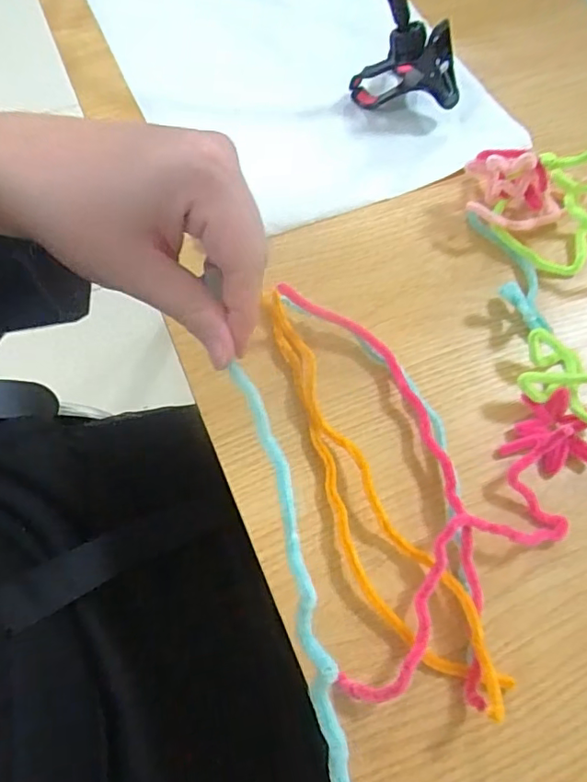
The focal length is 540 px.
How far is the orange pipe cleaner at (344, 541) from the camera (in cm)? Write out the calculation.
Endpoints: (265, 319), (504, 698)
Actual size ≈ 25.8 cm
Size in the image = √((504 − 265)² + (698 − 319)²) = 448 px
Depth = focal length × actual size / size in the image = 540 × 25.8 / 448 = 31.1 cm
